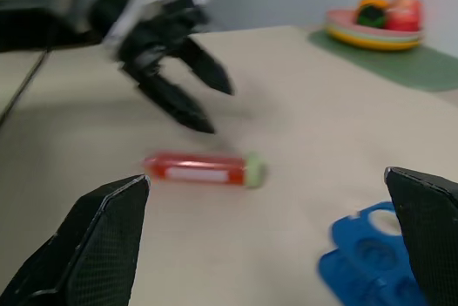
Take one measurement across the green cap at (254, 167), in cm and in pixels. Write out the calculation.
True span ≈ 3.2 cm
Opposite edges: (254, 153), (254, 187)
Span in the image = 187 - 153 = 34 px
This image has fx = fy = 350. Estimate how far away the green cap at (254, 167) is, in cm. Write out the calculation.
Depth = focal length · true span / span in the image = 350 · 3.2 / 34 = 32.9 cm
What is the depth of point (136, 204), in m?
0.089
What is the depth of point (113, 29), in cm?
29.3
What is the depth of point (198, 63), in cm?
35.8
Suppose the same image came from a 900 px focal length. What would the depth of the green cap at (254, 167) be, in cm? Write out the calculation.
Depth = focal length · true span / span in the image = 900 · 3.2 / 34 = 84.7 cm
